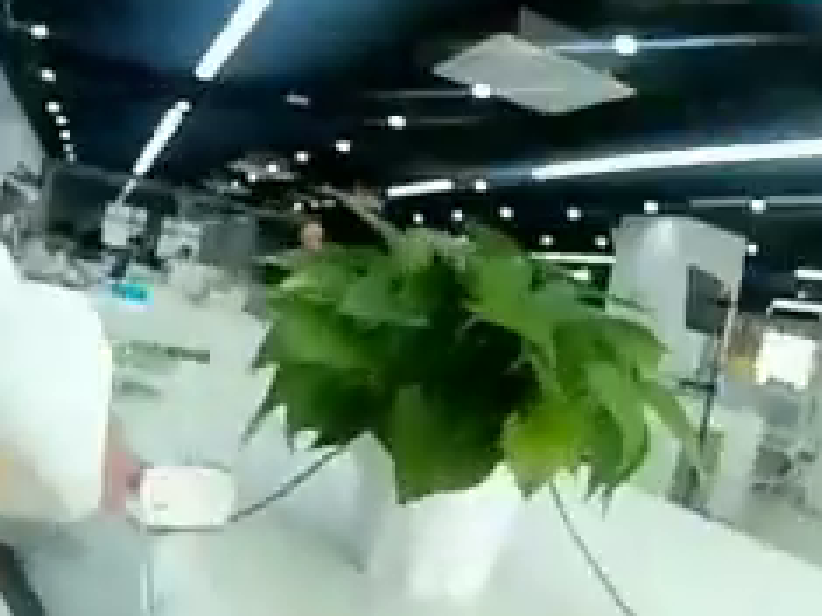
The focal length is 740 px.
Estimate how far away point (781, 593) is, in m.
0.74
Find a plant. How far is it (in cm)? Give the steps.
Pixel: (449, 348)
Edges: (265, 340), (674, 397)
Span in the image = √((674 - 265)² + (397 - 340)²) = 413 px
True span ≈ 31.4 cm
Distance from the camera = focal length · true span / span in the image = 740 · 31.4 / 413 = 56.3 cm
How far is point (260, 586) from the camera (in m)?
0.56
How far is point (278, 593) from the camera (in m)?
0.55
